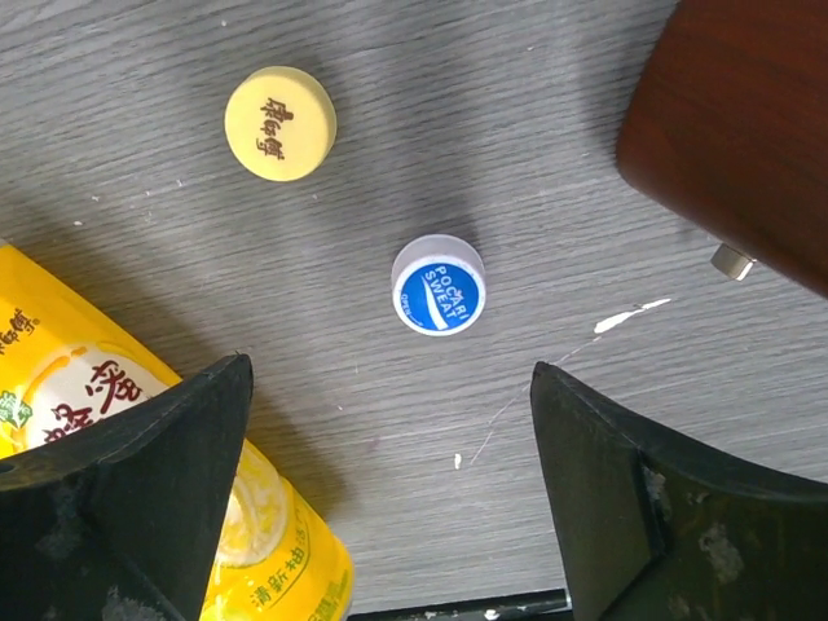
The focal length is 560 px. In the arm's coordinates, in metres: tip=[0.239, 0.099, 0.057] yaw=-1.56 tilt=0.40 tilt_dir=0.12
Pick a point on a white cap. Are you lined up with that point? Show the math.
White cap: at (439, 283)
Spot straight below the gripper: (394, 316)
Error right in the image ≈ 0.014 m
Error up in the image ≈ 0.012 m
Image right, in the arm's axes = (cos(yaw), sin(yaw)) = (cos(-1.56), sin(-1.56)) = (0.011, -1.000)
Image up, in the arm's axes = (-sin(yaw), cos(yaw)) = (1.000, 0.011)
Move = error right × image right + error up × image up = 0.014 × (0.011, -1.000) + 0.012 × (1.000, 0.011) = (0.012, -0.014) m
New position = tip + move = (0.239, 0.099) + (0.012, -0.014) = (0.251, 0.085) m
Length of the move = √(0.012² + (-0.014)²) = 0.018 m
Lined up (within 0.02 m)? 0.018 < 0.02, so yes
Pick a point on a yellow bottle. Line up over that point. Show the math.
Yellow bottle: at (1, 361)
Spot straight below the gripper: (394, 316)
Error right in the image ≈ -0.106 m
Error up in the image ≈ 0.000 m
Image right, in the arm's axes = (cos(yaw), sin(yaw)) = (cos(-1.56), sin(-1.56)) = (0.011, -1.000)
Image up, in the arm's axes = (-sin(yaw), cos(yaw)) = (1.000, 0.011)
Move = error right × image right + error up × image up = -0.106 × (0.011, -1.000) + 0.000 × (1.000, 0.011) = (-0.001, 0.106) m
New position = tip + move = (0.239, 0.099) + (-0.001, 0.106) = (0.238, 0.205) m
Length of the move = √((-0.001)² + 0.106²) = 0.106 m
Already lined up (within 0.02 m)? 0.106 ≥ 0.02, so no
